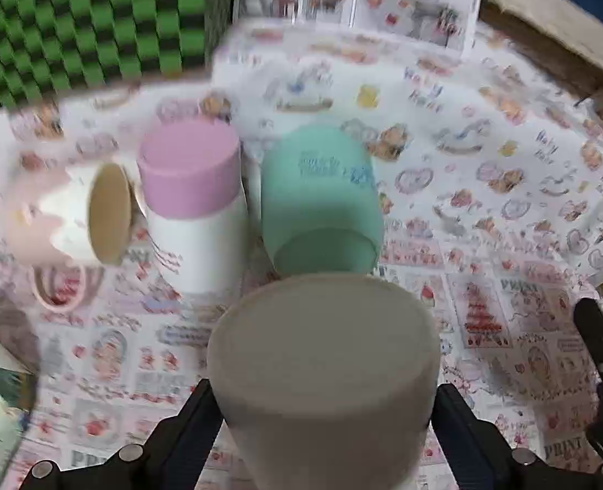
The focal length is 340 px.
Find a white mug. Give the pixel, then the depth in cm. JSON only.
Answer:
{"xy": [327, 397], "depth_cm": 8.3}

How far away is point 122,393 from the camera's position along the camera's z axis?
19.1cm

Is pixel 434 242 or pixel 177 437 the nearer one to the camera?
pixel 177 437

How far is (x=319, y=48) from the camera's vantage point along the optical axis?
212 mm

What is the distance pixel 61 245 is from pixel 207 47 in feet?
0.54

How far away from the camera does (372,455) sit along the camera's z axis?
0.279 ft

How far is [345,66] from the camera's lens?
20.5 centimetres

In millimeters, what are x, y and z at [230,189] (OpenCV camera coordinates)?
(-44, -35, 205)

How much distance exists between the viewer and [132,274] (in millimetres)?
254

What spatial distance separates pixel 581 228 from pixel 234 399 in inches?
17.43

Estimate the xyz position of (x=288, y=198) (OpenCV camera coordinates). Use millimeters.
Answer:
(-8, -30, 216)

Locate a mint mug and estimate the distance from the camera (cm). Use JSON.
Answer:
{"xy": [321, 205], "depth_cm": 20.5}

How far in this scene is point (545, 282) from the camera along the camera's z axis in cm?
30.2

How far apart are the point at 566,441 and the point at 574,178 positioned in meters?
0.26

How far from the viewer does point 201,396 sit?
9.6 centimetres

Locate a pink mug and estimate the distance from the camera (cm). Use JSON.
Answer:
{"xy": [68, 216], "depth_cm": 19.5}

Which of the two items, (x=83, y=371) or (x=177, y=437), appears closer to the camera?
(x=177, y=437)

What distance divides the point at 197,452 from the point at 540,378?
286mm

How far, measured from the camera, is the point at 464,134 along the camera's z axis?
0.24 m

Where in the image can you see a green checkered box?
(90, 13)

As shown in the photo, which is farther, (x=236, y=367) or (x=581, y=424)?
(x=581, y=424)

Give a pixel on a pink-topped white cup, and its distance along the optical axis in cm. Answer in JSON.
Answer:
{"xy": [195, 205], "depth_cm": 19.5}
